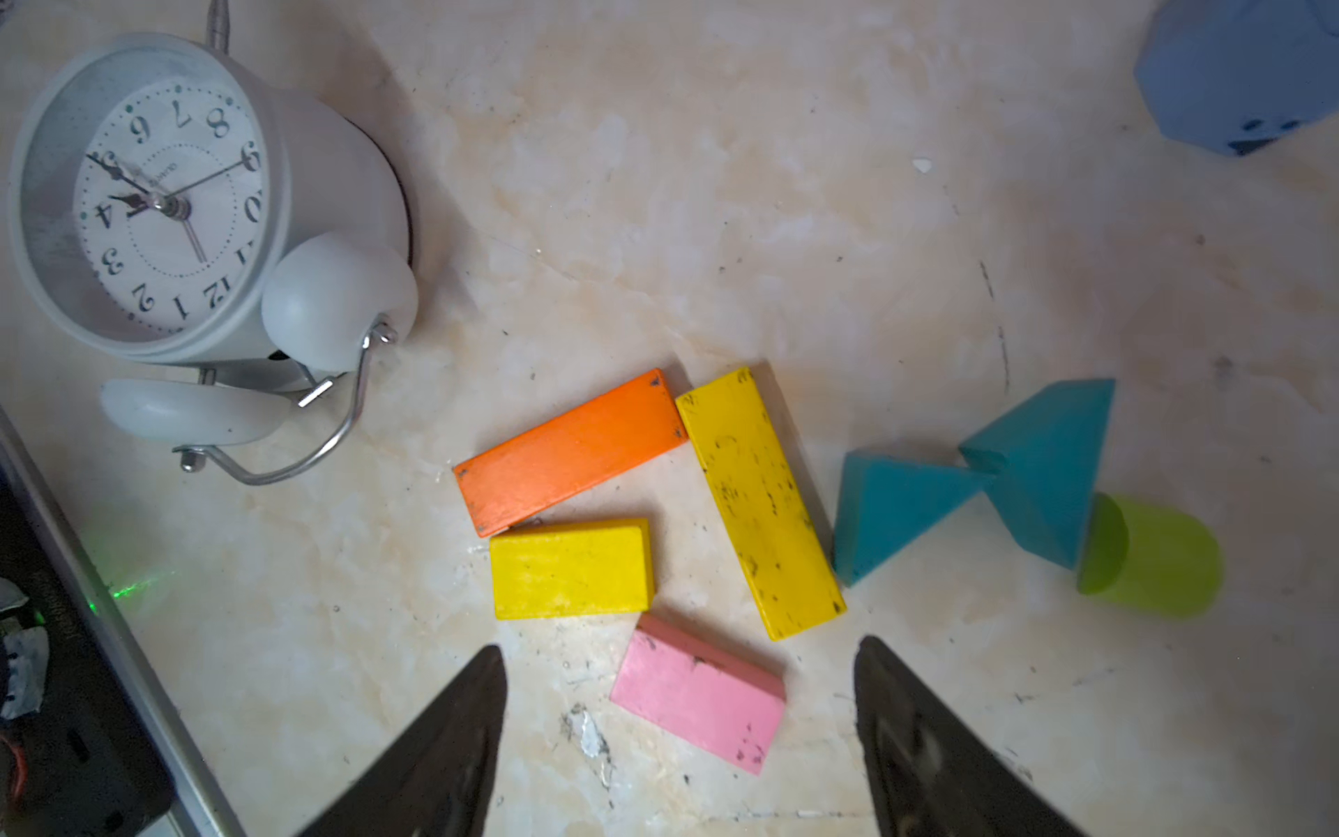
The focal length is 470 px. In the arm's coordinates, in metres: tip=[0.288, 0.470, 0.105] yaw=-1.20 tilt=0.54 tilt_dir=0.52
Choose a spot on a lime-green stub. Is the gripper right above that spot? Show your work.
Lime-green stub: at (1152, 554)
Going straight down, the gripper lands at: (693, 568)
Offset right in the picture ≈ 0.153 m
Offset up in the picture ≈ 0.012 m
Picture right, in the arm's axes = (cos(yaw), sin(yaw)) = (cos(-1.20), sin(-1.20)) = (0.362, -0.932)
Picture up, in the arm's axes = (-sin(yaw), cos(yaw)) = (0.932, 0.362)
Move = offset right × picture right + offset up × picture up = 0.153 × (0.362, -0.932) + 0.012 × (0.932, 0.362) = (0.067, -0.138) m
New position = tip + move = (0.288, 0.470) + (0.067, -0.138) = (0.355, 0.332) m
Length of the move = √(0.067² + (-0.138)²) = 0.153 m
Lined up (within 0.02 m)? 0.153 ≥ 0.02, so no
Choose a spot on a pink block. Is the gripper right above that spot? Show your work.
Pink block: at (697, 690)
Going straight down, the gripper lands at: (693, 568)
Offset right in the picture ≈ 0.002 m
Offset up in the picture ≈ -0.038 m
Picture right, in the arm's axes = (cos(yaw), sin(yaw)) = (cos(-1.20), sin(-1.20)) = (0.362, -0.932)
Picture up, in the arm's axes = (-sin(yaw), cos(yaw)) = (0.932, 0.362)
Move = offset right × picture right + offset up × picture up = 0.002 × (0.362, -0.932) + (-0.038) × (0.932, 0.362) = (-0.035, -0.016) m
New position = tip + move = (0.288, 0.470) + (-0.035, -0.016) = (0.253, 0.454) m
Length of the move = √((-0.035)² + (-0.016)²) = 0.038 m
Lined up (within 0.02 m)? 0.038 ≥ 0.02, so no
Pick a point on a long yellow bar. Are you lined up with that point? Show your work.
Long yellow bar: at (761, 503)
Going straight down, the gripper lands at: (693, 568)
Offset right in the picture ≈ 0.025 m
Offset up in the picture ≈ 0.027 m
Picture right, in the arm's axes = (cos(yaw), sin(yaw)) = (cos(-1.20), sin(-1.20)) = (0.362, -0.932)
Picture up, in the arm's axes = (-sin(yaw), cos(yaw)) = (0.932, 0.362)
Move = offset right × picture right + offset up × picture up = 0.025 × (0.362, -0.932) + 0.027 × (0.932, 0.362) = (0.034, -0.014) m
New position = tip + move = (0.288, 0.470) + (0.034, -0.014) = (0.322, 0.456) m
Length of the move = √(0.034² + (-0.014)²) = 0.037 m
Lined up (within 0.02 m)? 0.037 ≥ 0.02, so no
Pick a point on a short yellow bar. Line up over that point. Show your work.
Short yellow bar: at (574, 568)
Going straight down, the gripper lands at: (693, 568)
Offset right in the picture ≈ -0.044 m
Offset up in the picture ≈ 0.002 m
Picture right, in the arm's axes = (cos(yaw), sin(yaw)) = (cos(-1.20), sin(-1.20)) = (0.362, -0.932)
Picture up, in the arm's axes = (-sin(yaw), cos(yaw)) = (0.932, 0.362)
Move = offset right × picture right + offset up × picture up = -0.044 × (0.362, -0.932) + 0.002 × (0.932, 0.362) = (-0.014, 0.042) m
New position = tip + move = (0.288, 0.470) + (-0.014, 0.042) = (0.274, 0.512) m
Length of the move = √((-0.014)² + 0.042²) = 0.044 m
Lined up before the move (within 0.02 m)? 0.044 ≥ 0.02, so no
